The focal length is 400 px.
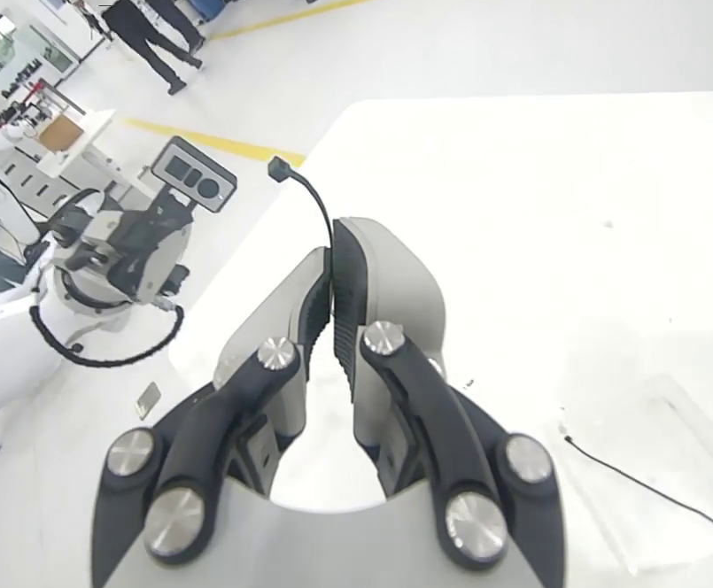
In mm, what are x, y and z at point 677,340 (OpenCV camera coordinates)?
(250, 32, 337)

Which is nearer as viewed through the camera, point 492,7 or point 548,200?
point 548,200

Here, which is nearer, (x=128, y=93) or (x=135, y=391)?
(x=135, y=391)

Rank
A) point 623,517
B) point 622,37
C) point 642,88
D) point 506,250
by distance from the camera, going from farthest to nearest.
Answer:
point 622,37 → point 642,88 → point 506,250 → point 623,517

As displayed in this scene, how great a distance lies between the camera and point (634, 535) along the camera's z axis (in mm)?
302

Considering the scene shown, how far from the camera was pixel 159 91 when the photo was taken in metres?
4.10

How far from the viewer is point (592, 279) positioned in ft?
1.27

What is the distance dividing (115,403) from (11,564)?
2.175 ft

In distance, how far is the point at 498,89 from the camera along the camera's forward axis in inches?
61.62

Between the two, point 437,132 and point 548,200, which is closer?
point 548,200

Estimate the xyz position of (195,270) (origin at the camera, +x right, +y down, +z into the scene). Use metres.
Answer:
(-0.856, -0.137, 2.027)

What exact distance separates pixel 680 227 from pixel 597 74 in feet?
4.40

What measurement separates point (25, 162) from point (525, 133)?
352.4cm

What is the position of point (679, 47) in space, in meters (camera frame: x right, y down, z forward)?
(1.031, -0.799, 1.248)

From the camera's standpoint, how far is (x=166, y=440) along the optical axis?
76 mm

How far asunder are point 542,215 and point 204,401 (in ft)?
1.46

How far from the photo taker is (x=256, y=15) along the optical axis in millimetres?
3830

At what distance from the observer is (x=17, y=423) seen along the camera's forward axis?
215.9cm

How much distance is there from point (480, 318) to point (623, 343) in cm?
11.8

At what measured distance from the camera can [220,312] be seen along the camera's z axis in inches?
25.27

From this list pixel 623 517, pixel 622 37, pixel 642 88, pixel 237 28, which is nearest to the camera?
pixel 623 517

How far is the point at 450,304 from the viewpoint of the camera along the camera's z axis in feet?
1.46

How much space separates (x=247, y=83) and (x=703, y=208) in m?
3.36
